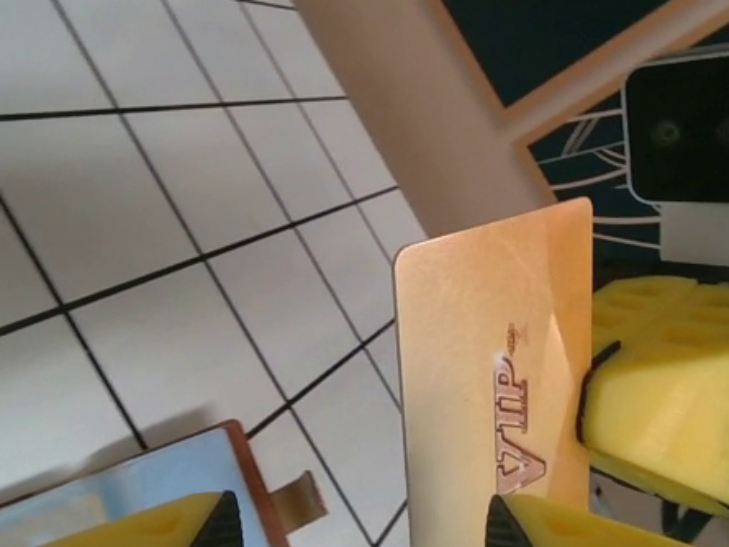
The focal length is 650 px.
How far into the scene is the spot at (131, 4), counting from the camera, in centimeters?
43.4
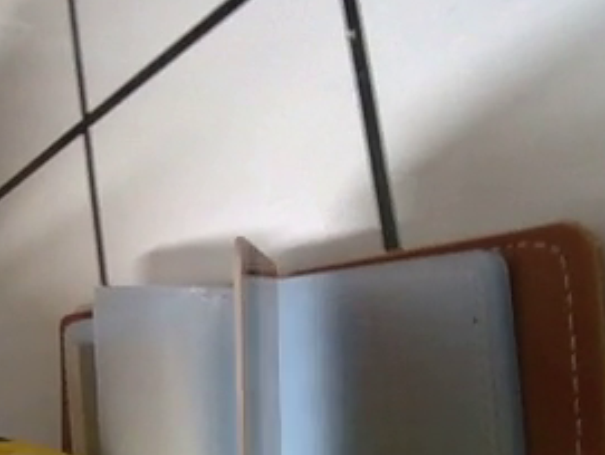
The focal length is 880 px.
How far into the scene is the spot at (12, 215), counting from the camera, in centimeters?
27.6
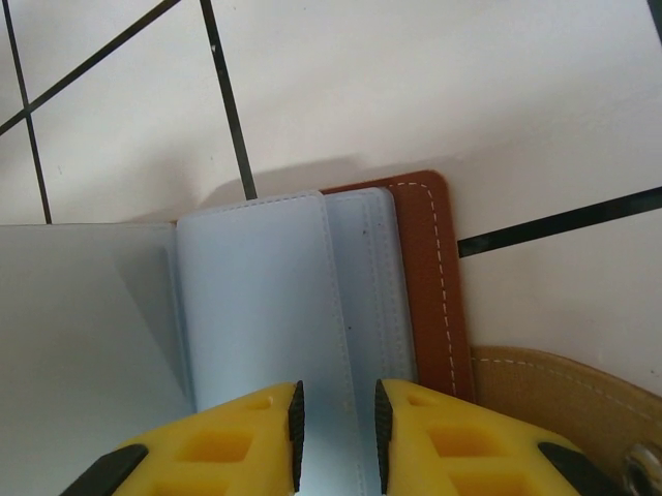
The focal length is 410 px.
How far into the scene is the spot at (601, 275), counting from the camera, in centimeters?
8.1
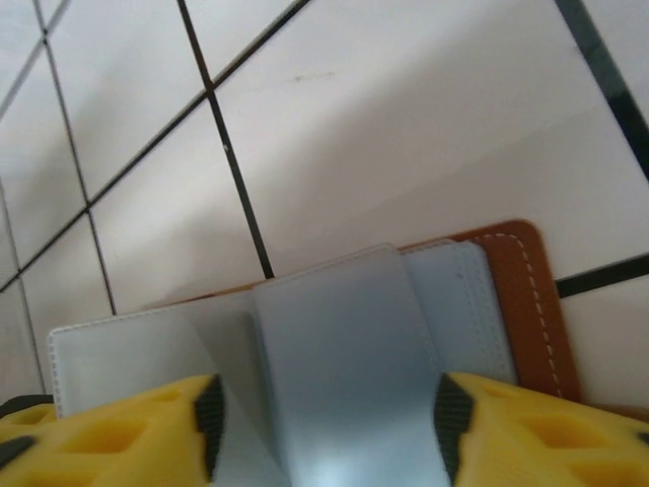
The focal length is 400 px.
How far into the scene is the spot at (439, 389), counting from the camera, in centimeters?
9.5
